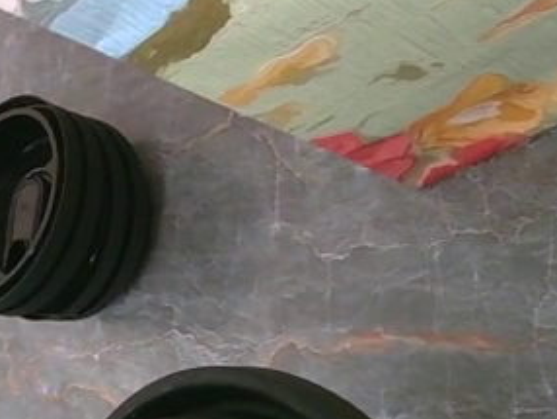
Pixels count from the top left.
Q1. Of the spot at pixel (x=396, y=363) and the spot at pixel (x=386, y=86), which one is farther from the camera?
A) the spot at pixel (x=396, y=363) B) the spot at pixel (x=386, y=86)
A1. A

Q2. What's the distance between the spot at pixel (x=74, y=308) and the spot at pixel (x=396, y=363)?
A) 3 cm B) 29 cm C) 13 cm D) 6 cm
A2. C

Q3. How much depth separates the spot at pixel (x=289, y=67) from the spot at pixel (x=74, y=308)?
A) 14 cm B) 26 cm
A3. A

